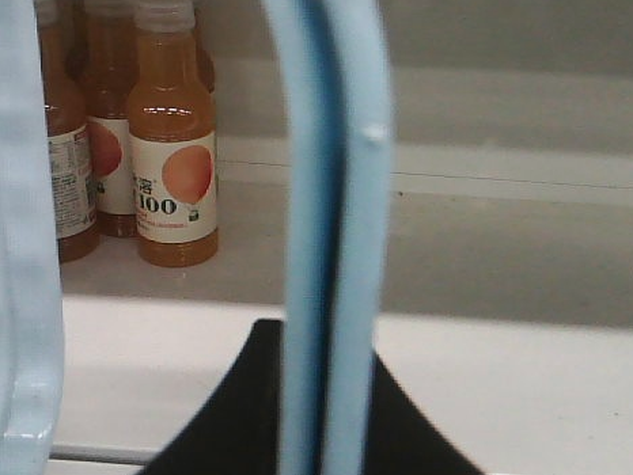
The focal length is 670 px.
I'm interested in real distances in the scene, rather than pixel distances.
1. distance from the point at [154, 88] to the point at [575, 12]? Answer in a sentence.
The distance is about 36.3cm.
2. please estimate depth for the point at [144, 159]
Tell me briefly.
47.2cm.
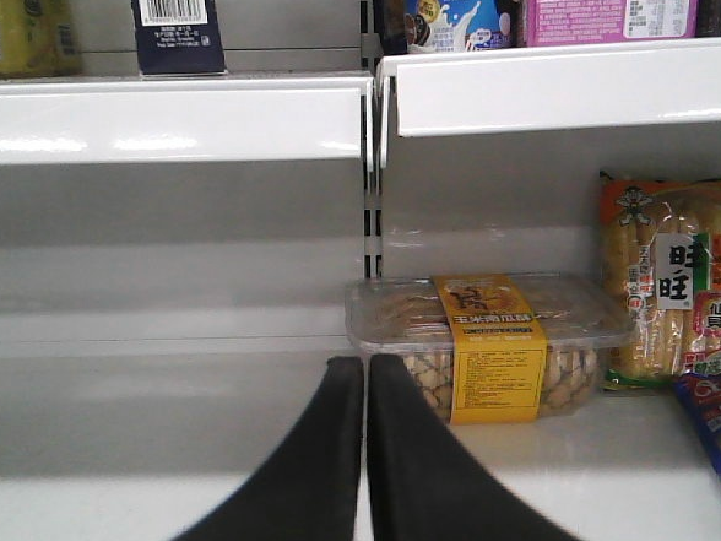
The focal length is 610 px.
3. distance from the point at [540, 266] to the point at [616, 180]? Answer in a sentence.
The distance is about 11.6cm.
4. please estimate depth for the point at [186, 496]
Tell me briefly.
46.2cm.
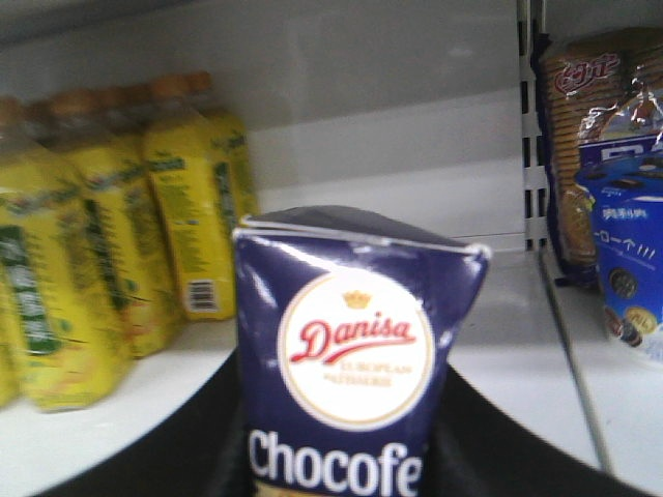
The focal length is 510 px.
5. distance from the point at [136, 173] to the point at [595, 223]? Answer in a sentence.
The distance is about 32.8cm.
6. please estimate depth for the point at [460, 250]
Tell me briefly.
7.8cm.
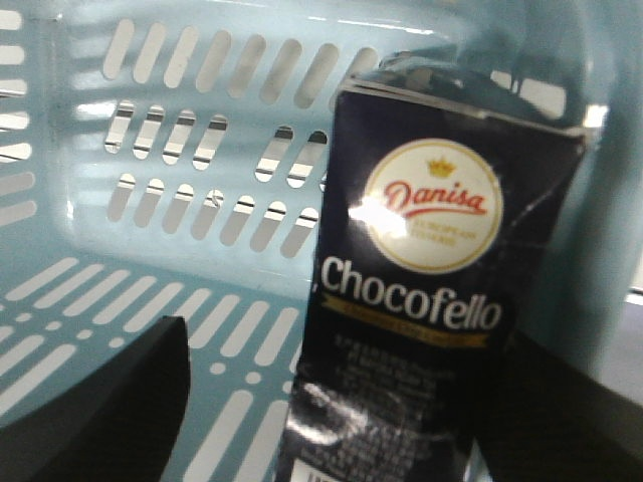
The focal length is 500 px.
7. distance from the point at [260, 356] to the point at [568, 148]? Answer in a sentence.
The distance is about 17.9cm.
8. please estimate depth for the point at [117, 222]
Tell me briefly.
29.7cm.
